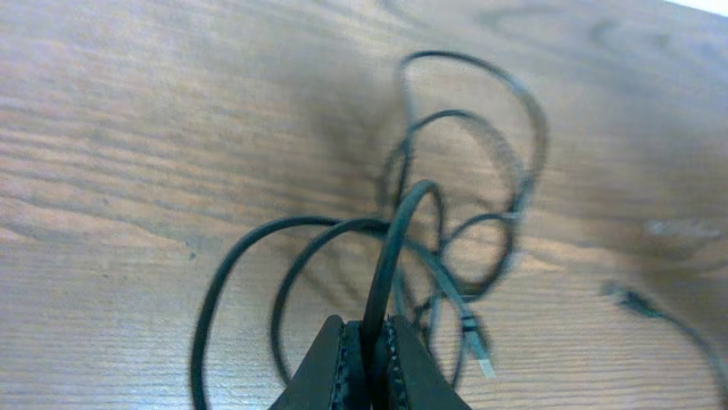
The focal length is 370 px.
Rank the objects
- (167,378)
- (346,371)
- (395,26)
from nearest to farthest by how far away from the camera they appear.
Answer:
(346,371) < (167,378) < (395,26)

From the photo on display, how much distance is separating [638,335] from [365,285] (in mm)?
231

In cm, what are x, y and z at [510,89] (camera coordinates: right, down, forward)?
(13.4, -10.9, 34.5)

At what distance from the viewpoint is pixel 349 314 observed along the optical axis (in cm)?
24.8

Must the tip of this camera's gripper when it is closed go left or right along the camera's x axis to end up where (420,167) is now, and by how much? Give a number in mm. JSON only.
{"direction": "right", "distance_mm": 44}

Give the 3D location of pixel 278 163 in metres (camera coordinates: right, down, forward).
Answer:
(-0.064, -0.030, 0.268)

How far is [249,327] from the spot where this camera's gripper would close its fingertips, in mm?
160

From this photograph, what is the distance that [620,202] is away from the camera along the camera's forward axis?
1.100 ft

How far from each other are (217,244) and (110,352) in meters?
0.083

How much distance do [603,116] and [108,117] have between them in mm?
427

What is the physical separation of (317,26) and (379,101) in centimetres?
8.5

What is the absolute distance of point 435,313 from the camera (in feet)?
0.860

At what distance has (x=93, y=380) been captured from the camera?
20.3 cm

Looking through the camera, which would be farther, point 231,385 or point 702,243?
point 702,243

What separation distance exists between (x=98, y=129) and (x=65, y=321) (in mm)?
123

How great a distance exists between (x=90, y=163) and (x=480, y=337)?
0.290 metres

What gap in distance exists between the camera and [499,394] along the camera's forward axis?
25.6cm

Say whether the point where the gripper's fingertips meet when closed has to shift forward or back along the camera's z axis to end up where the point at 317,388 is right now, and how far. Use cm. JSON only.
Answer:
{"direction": "back", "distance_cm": 3.5}

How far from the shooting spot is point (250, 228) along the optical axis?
9.82 inches

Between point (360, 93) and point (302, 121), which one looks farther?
point (360, 93)

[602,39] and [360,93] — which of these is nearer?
[360,93]

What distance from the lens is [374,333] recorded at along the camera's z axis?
8.7 cm

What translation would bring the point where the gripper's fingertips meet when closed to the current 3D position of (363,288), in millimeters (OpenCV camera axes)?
(-1, 24, 160)

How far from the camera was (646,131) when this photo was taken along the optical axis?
14.64 inches

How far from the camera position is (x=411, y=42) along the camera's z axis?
0.333 m

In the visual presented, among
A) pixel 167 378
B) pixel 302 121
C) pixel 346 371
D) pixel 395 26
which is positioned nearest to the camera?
pixel 346 371

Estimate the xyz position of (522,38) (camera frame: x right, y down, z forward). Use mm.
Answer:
(157, -168, 370)
